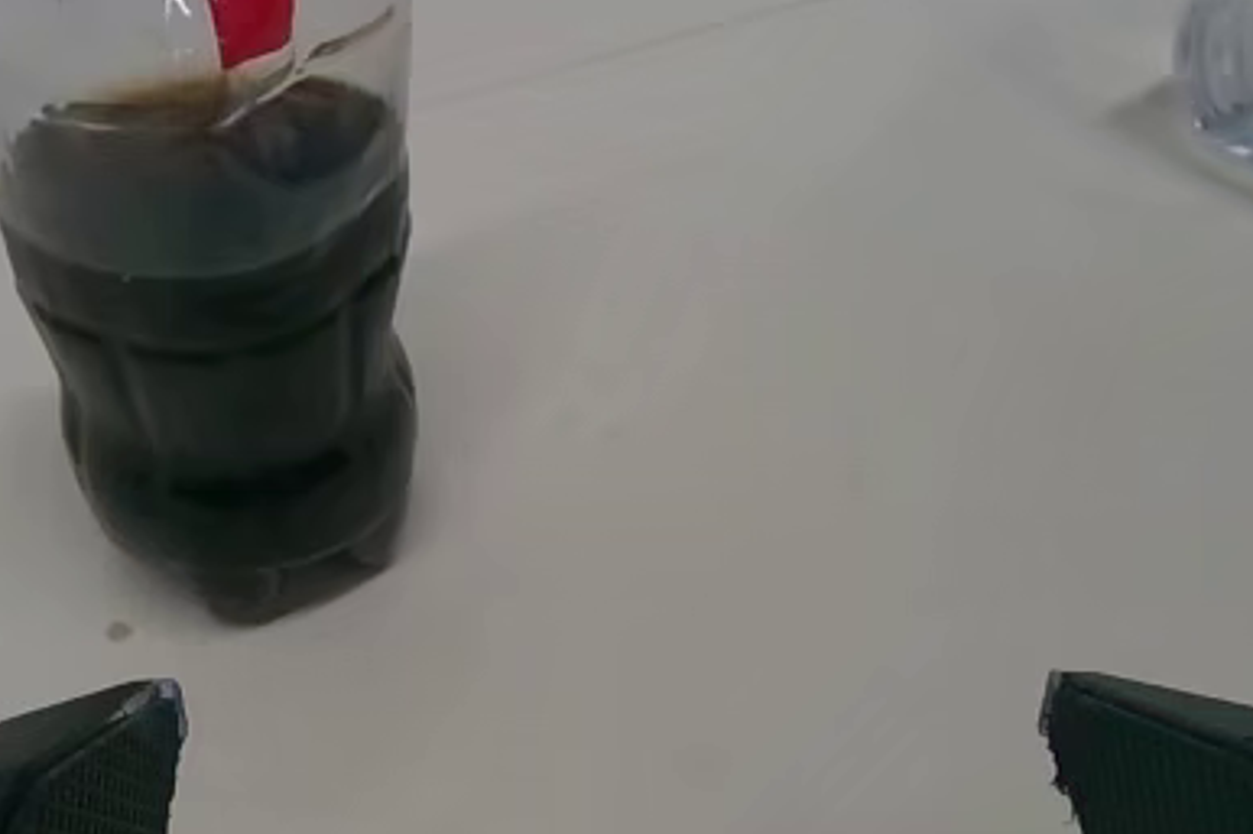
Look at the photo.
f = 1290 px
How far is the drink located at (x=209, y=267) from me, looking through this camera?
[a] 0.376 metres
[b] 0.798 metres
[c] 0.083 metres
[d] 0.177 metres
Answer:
d
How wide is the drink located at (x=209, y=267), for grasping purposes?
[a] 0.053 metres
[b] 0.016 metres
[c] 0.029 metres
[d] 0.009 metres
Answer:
a
